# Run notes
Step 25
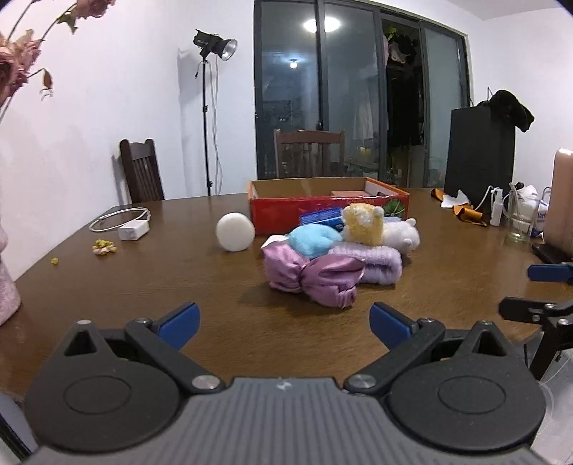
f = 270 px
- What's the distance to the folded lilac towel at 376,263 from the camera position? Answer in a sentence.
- It's 318 mm away.
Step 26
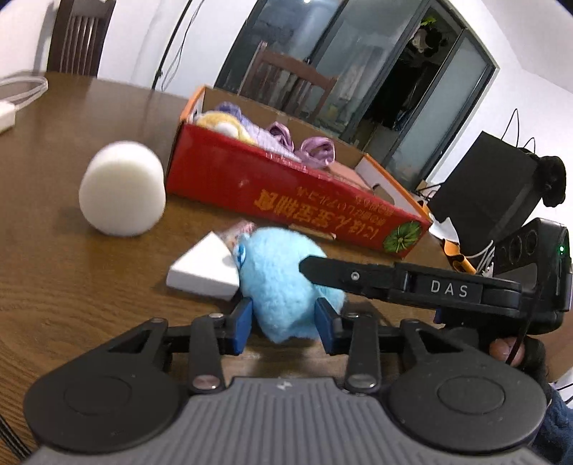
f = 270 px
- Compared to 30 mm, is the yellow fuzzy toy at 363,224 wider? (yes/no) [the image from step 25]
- yes
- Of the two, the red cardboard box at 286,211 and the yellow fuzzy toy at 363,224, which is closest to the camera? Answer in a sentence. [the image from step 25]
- The yellow fuzzy toy sits closer.
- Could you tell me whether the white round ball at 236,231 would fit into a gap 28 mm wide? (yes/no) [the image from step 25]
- no
